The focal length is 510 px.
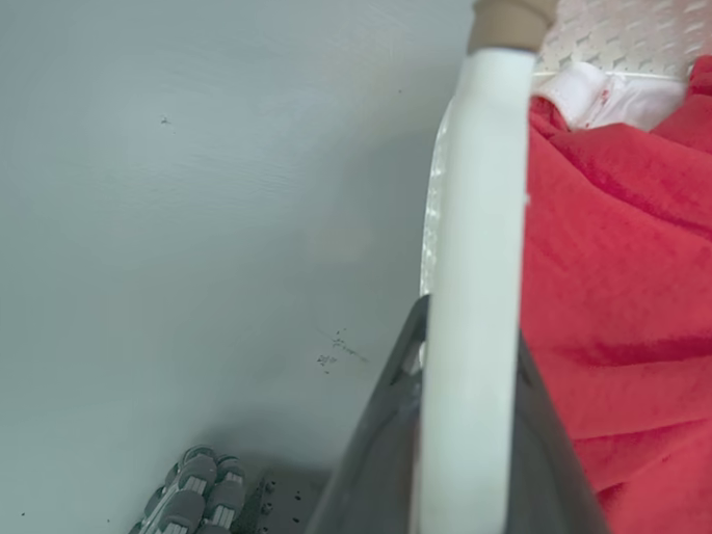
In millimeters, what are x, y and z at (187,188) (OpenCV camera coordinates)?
(-109, -52, 365)

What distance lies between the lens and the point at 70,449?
407mm

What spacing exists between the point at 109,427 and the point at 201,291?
12.8cm

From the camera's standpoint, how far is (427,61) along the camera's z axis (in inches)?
14.24

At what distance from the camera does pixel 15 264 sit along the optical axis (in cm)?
36.9

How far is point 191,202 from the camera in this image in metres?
0.37

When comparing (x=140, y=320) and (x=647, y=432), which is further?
(x=140, y=320)

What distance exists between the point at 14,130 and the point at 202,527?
27.0 cm

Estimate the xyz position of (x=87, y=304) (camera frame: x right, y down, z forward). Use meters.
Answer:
(-0.180, 0.027, 0.380)

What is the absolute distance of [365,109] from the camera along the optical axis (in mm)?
366

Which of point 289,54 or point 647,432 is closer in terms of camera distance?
point 647,432

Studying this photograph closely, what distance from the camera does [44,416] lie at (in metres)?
0.40

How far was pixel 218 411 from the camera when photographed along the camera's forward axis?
16.11 inches

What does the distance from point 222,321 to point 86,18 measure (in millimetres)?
206

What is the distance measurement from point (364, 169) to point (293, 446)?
22.9 centimetres

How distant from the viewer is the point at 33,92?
13.55 inches
